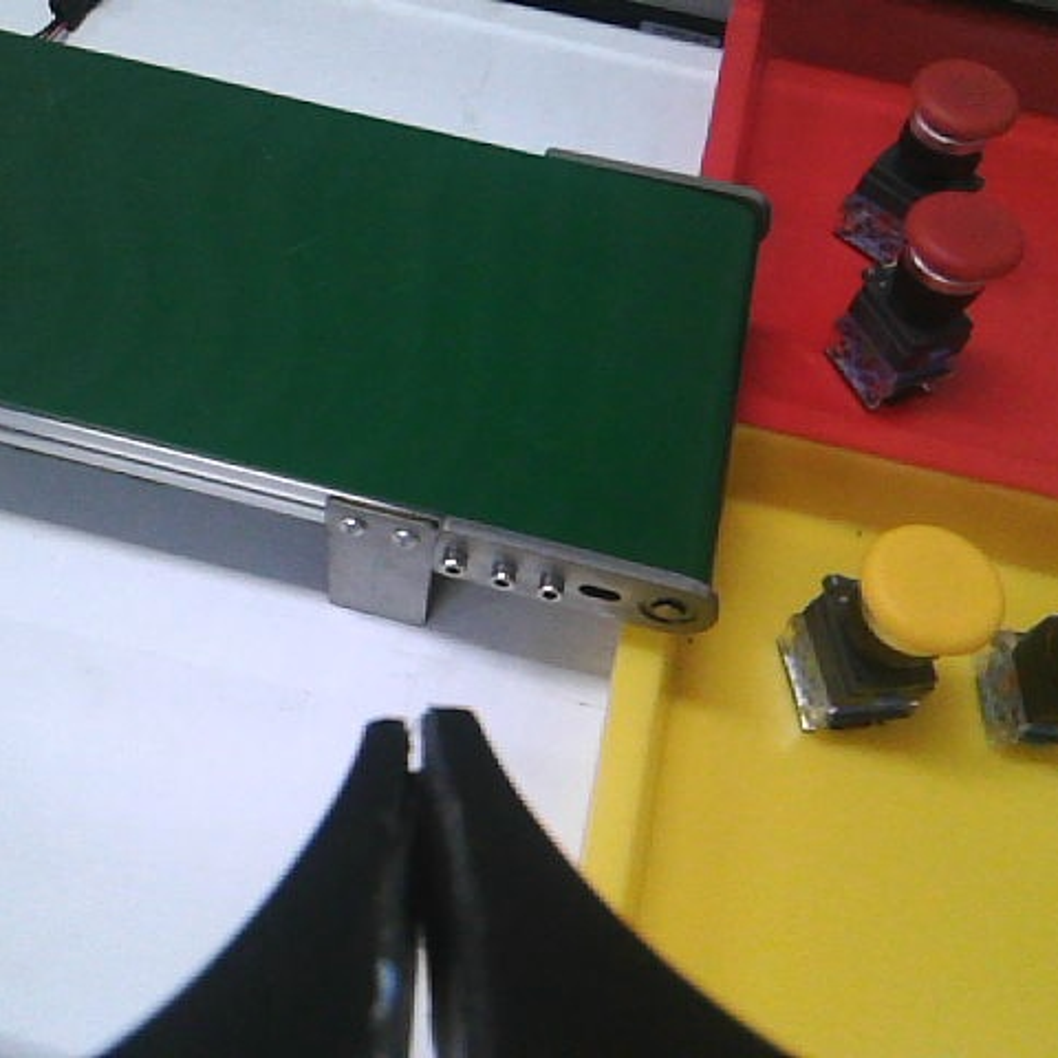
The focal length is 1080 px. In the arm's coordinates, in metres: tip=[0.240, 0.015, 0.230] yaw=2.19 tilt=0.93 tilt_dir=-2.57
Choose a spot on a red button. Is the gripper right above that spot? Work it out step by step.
Red button: pixel (962, 98)
Where the gripper would land: (395, 1045)
Gap right in the image: about 0.198 m
Gap up in the image: about 0.289 m
Image right, in the arm's axes = (cos(yaw), sin(yaw)) = (cos(2.19), sin(2.19)) = (-0.580, 0.814)
Image up, in the arm's axes = (-sin(yaw), cos(yaw)) = (-0.814, -0.580)
Move = gap right * image right + gap up * image up = 0.198 * (-0.580, 0.814) + 0.289 * (-0.814, -0.580) = (-0.350, -0.006) m
Target = tip + move = (0.240, 0.015) + (-0.350, -0.006) = (-0.110, 0.009) m
Length of the move = sqrt((-0.350)^2 + (-0.006)^2) = 0.350 m
Lined up (within 0.02 m)? 0.350 >= 0.02, so no
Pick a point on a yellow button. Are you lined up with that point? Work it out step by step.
Yellow button: pixel (933, 594)
Where the gripper would land: (395, 1045)
Gap right in the image: about 0.140 m
Gap up in the image: about 0.097 m
Image right, in the arm's axes = (cos(yaw), sin(yaw)) = (cos(2.19), sin(2.19)) = (-0.580, 0.814)
Image up, in the arm's axes = (-sin(yaw), cos(yaw)) = (-0.814, -0.580)
Move = gap right * image right + gap up * image up = 0.140 * (-0.580, 0.814) + 0.097 * (-0.814, -0.580) = (-0.160, 0.058) m
Target = tip + move = (0.240, 0.015) + (-0.160, 0.058) = (0.080, 0.073) m
Length of the move = sqrt((-0.160)^2 + 0.058^2) = 0.170 m
Lined up (within 0.02 m)? 0.170 >= 0.02, so no
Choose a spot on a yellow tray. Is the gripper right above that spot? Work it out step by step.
Yellow tray: pixel (902, 887)
Where the gripper would land: (395, 1045)
Gap right in the image: about 0.149 m
Gap up in the image: about 0.040 m
Image right, in the arm's axes = (cos(yaw), sin(yaw)) = (cos(2.19), sin(2.19)) = (-0.580, 0.814)
Image up, in the arm's axes = (-sin(yaw), cos(yaw)) = (-0.814, -0.580)
Move = gap right * image right + gap up * image up = 0.149 * (-0.580, 0.814) + 0.040 * (-0.814, -0.580) = (-0.119, 0.098) m
Target = tip + move = (0.240, 0.015) + (-0.119, 0.098) = (0.121, 0.113) m
Length of the move = sqrt((-0.119)^2 + 0.098^2) = 0.154 m
Lined up (within 0.02 m)? 0.154 >= 0.02, so no
